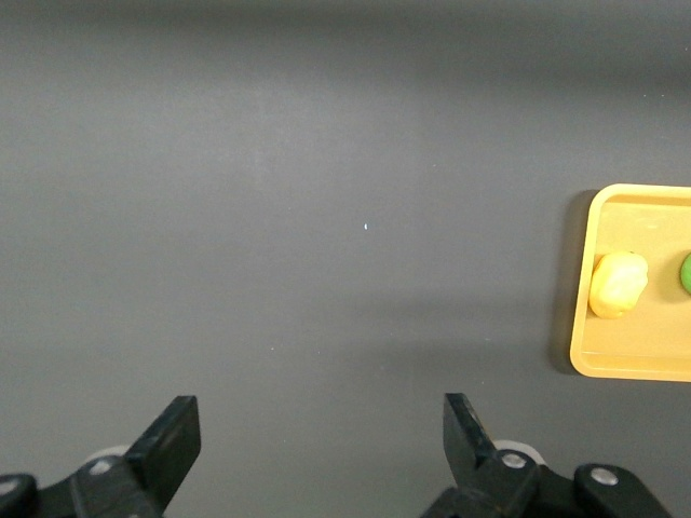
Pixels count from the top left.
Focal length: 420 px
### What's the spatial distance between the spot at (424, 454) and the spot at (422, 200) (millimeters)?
379

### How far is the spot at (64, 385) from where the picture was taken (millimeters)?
616

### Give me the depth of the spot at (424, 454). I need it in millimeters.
626

